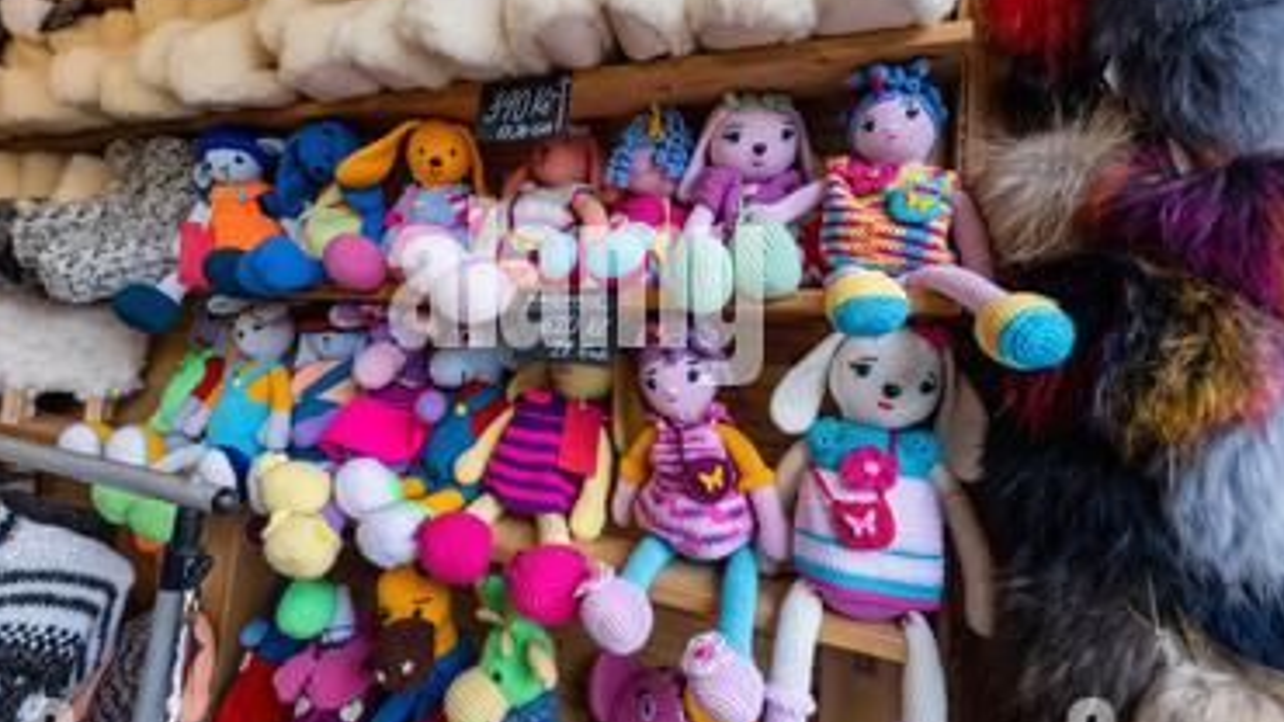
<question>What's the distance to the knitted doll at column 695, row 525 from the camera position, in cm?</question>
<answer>71.3</answer>
